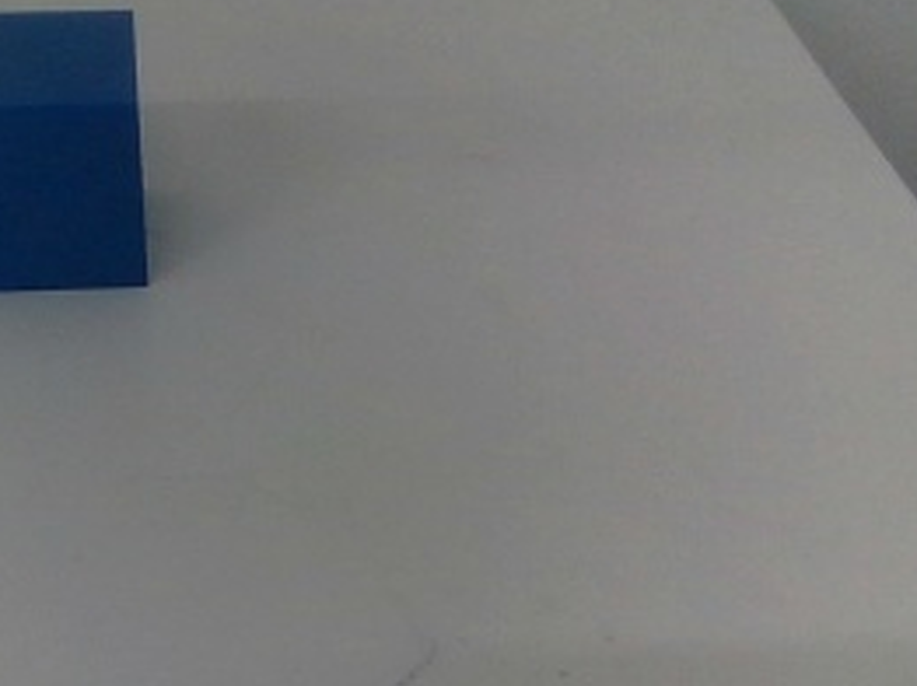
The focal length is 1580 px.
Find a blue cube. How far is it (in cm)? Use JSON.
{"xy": [36, 148], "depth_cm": 37.0}
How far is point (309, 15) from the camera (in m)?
0.53
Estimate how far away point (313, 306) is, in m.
0.39
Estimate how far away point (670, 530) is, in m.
0.32
